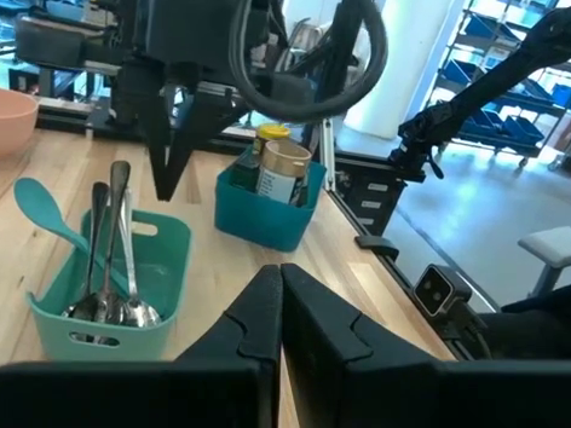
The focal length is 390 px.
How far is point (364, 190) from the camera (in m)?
0.836
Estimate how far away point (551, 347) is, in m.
0.786
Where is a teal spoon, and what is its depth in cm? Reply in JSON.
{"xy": [36, 203], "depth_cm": 35.6}
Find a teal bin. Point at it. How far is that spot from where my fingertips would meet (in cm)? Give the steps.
Where the fingertips would meet: pixel (284, 283), depth: about 11.0 cm
Teal bin: pixel (265, 221), depth: about 46.9 cm
Forward = object depth - fingertip depth = 46.9 - 11.0 = 35.9 cm
Right of the fingertips: about 1.1 cm
Down from the fingertips: about -1.0 cm
Distance = sqrt(forward^2 + right^2 + down^2) = sqrt(35.9^2 + 1.1^2 + (-1.0)^2) = 35.9 cm
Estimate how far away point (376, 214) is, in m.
0.868
